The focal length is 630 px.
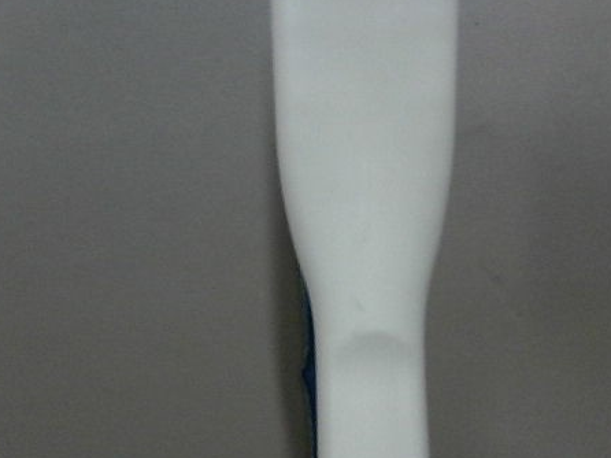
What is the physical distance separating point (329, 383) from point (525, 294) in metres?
0.138

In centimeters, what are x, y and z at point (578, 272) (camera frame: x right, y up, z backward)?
(10.4, -1.6, -24.1)

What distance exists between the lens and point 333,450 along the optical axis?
0.127m

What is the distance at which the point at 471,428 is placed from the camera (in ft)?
0.799

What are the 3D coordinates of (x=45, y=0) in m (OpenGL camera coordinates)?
(-0.102, 0.089, -0.246)

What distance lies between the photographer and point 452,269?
9.55 inches

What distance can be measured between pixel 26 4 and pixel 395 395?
0.213 meters

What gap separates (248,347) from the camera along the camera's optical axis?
0.809 ft

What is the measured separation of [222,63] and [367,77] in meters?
0.131

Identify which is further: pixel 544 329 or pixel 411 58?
pixel 544 329

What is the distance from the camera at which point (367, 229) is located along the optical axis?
4.94 inches

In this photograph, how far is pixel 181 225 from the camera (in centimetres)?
24.7

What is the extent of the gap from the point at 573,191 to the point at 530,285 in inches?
1.55

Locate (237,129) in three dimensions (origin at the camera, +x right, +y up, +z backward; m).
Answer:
(-0.026, 0.038, -0.244)

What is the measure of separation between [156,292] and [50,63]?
0.099 m

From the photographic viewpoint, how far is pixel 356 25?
125 millimetres

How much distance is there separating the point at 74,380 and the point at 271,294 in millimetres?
85

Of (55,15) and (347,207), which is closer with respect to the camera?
(347,207)

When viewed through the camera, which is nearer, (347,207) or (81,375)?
(347,207)

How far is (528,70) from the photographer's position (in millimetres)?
239

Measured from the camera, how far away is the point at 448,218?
24.2cm
